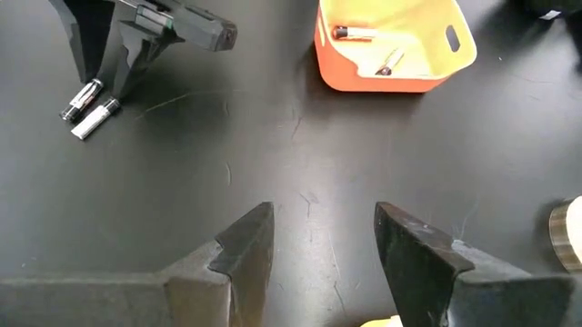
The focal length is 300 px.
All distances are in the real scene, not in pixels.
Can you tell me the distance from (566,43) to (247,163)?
497 mm

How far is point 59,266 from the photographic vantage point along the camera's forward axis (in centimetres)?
21.8

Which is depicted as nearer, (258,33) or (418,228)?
(418,228)

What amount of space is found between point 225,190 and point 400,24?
11.14 inches

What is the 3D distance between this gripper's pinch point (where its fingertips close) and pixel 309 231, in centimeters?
15.5

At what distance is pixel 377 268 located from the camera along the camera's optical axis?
0.843ft

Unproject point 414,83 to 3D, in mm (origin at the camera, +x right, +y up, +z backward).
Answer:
(124, 83, -300)

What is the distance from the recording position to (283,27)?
0.332 m

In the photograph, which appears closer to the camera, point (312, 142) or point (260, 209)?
point (260, 209)

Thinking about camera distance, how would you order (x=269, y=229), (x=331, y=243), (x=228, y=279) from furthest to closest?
1. (x=331, y=243)
2. (x=269, y=229)
3. (x=228, y=279)

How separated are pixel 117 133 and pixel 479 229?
0.353 metres

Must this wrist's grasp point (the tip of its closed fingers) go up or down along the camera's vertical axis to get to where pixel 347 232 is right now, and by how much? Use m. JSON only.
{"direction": "down", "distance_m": 0.042}

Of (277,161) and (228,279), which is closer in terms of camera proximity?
(228,279)

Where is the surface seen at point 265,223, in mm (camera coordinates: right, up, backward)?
(-8, -17, -87)

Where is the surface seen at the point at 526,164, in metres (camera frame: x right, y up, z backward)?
(0.270, 0.000, -0.336)

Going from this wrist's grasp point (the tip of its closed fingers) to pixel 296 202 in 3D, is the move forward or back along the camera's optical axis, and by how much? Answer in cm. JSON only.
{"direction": "forward", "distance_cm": 15.6}

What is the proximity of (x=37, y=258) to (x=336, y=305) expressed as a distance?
23.1 centimetres

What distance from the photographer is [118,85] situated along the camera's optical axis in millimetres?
254

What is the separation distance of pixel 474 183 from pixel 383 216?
0.895ft

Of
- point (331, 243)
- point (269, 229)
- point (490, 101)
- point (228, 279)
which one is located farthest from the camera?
point (490, 101)

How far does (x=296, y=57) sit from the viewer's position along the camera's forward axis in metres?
0.320

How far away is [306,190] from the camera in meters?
0.271

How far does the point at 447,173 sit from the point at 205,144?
246 mm

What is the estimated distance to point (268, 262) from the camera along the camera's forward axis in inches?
3.71

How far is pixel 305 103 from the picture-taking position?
0.303 metres

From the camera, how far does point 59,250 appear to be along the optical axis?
0.726 feet

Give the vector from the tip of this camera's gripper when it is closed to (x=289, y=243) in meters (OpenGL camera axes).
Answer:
(-0.013, -0.049, -0.143)
